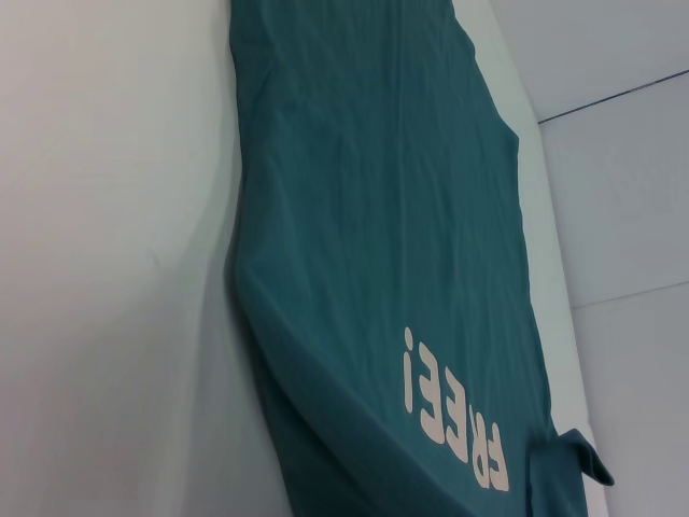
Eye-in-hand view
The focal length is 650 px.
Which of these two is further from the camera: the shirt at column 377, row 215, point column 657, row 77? point column 657, row 77
